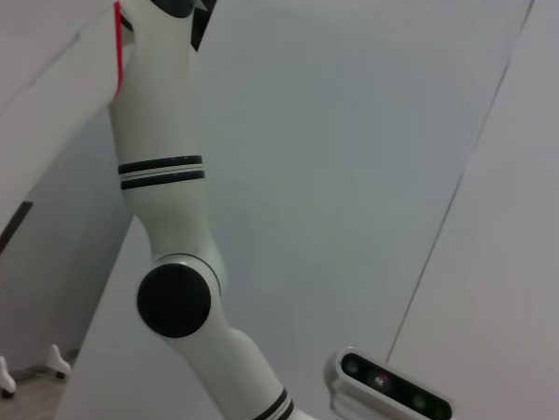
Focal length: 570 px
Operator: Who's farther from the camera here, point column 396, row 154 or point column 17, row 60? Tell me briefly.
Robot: Point column 396, row 154 is deeper.
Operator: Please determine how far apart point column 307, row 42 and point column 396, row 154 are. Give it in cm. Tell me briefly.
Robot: Somewhere around 18.8 cm.
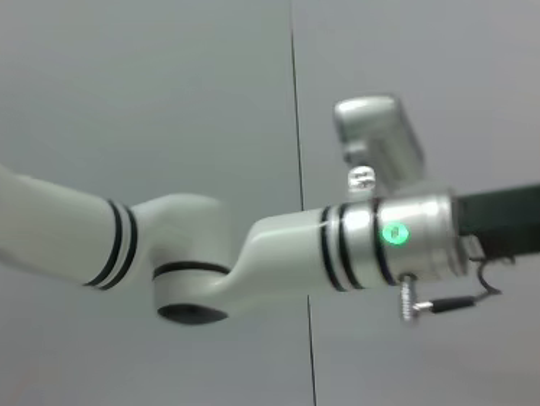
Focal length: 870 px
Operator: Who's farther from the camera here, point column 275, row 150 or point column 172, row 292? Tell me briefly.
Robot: Point column 275, row 150 is deeper.
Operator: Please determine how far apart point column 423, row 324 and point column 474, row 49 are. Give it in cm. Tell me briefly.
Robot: Somewhere around 24.6 cm.
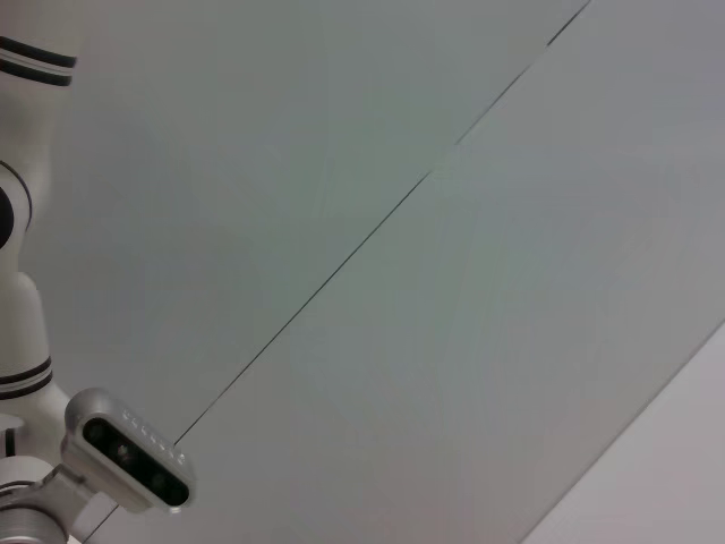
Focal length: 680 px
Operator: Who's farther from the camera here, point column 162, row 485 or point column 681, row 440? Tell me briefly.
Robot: Point column 681, row 440 is deeper.
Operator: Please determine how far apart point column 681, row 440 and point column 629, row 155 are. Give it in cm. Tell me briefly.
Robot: Somewhere around 33.0 cm.
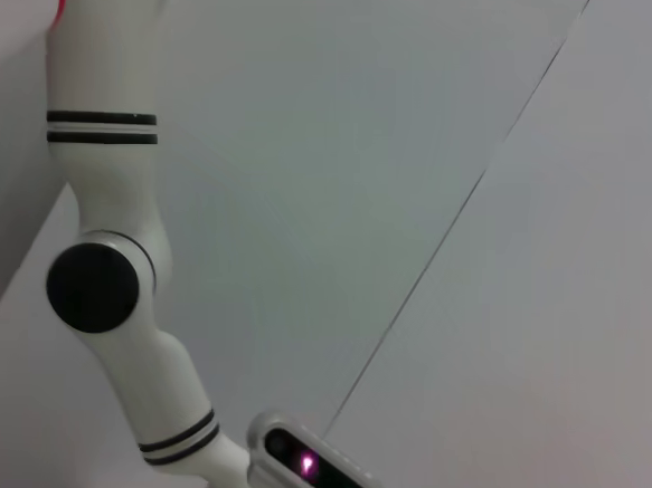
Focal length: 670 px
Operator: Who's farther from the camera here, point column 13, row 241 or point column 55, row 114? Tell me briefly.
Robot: Point column 13, row 241 is deeper.
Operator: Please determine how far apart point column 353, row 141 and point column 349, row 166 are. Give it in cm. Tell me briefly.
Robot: Somewhere around 2.8 cm.
